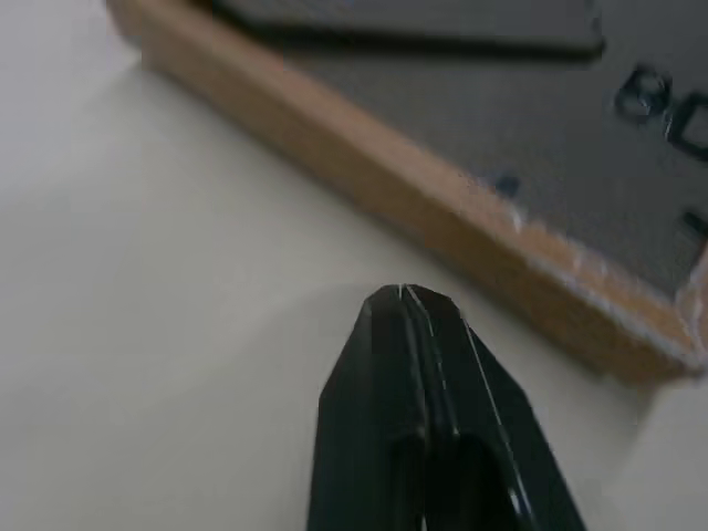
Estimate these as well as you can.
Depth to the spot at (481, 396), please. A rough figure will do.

6 centimetres

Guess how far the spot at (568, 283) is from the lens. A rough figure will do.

9 centimetres

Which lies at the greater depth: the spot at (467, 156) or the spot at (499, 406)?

the spot at (467, 156)

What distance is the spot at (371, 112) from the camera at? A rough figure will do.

12 centimetres

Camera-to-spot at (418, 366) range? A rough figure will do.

6 centimetres

